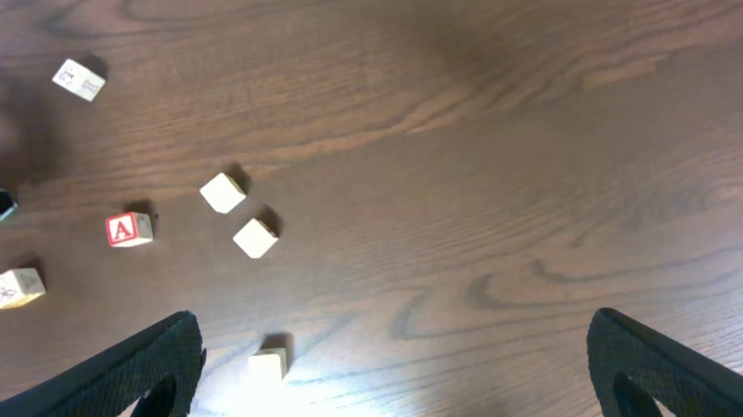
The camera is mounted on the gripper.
What side-to-side motion aligns the claw with the cube near (x=129, y=226)?
10.8 inches left
the depth at the cube near (x=129, y=226)?
Approx. 16.4 inches
